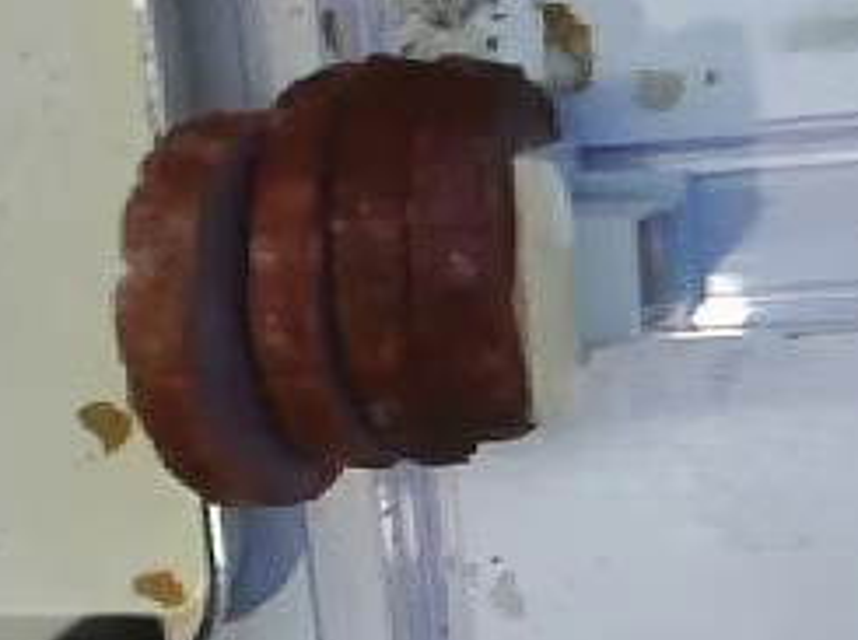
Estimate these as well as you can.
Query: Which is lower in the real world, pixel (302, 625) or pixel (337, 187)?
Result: Pixel (302, 625)
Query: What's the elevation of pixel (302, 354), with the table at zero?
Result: 6 cm
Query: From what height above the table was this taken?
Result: 28 cm
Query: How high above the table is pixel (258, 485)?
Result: 6 cm
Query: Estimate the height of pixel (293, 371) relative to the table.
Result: 6 cm
